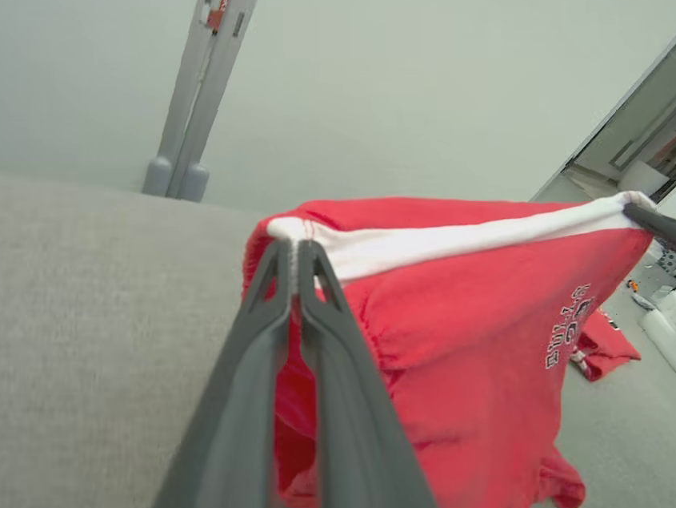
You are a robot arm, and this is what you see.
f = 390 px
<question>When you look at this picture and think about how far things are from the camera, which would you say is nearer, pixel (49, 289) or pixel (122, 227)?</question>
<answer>Pixel (49, 289)</answer>
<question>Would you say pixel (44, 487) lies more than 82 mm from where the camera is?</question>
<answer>Yep</answer>
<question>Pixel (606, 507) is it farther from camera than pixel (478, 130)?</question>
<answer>Nope</answer>
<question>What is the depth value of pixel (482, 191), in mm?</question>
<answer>1052 mm</answer>
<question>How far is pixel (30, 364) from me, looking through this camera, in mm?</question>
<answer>193 mm</answer>
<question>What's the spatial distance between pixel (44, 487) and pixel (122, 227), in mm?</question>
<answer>197 mm</answer>
